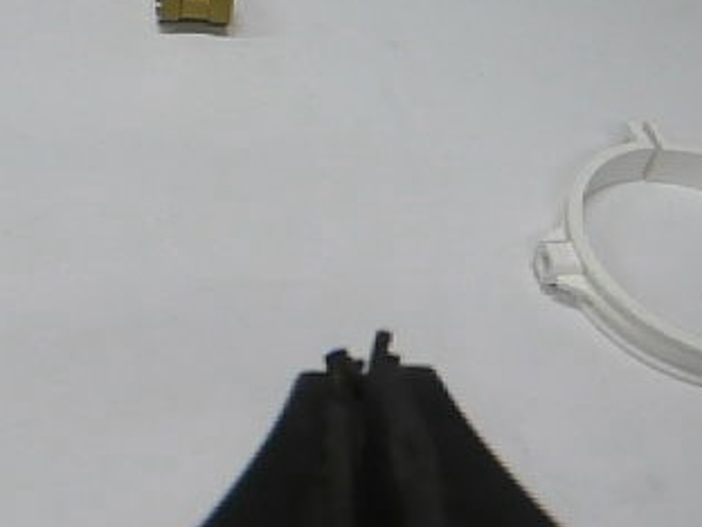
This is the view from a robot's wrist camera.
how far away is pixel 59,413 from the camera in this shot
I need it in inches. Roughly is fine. The depth is 15 in.
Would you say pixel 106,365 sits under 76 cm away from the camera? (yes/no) yes
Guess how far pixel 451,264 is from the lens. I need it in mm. Depth: 454 mm.
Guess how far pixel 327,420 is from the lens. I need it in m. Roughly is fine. Approximately 0.11 m.
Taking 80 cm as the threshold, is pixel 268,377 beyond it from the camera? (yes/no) no
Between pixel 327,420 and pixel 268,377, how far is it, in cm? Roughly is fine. About 29 cm.
